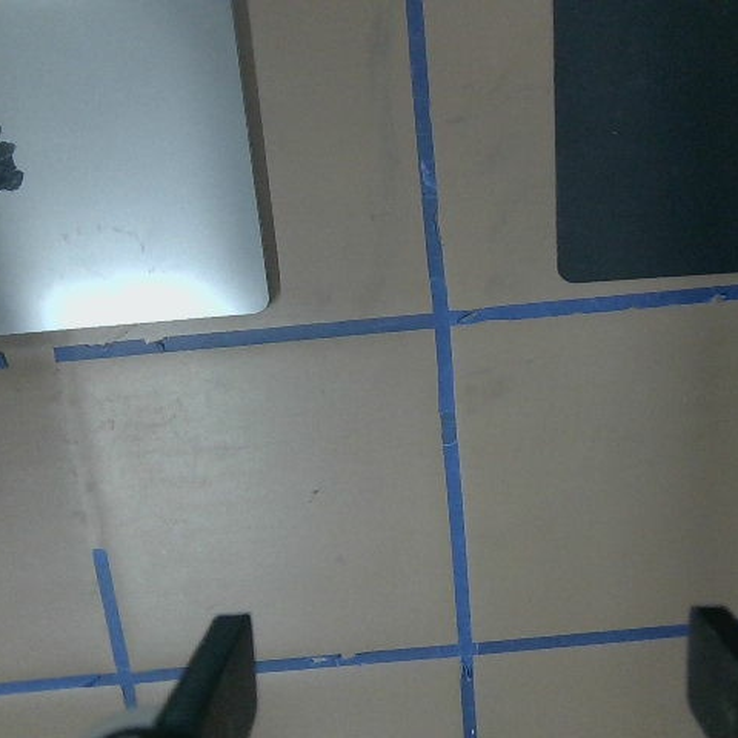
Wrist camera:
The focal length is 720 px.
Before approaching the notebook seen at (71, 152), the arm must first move twenty-two centimetres left and sixteen centimetres up.
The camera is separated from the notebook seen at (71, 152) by forty-three centimetres.
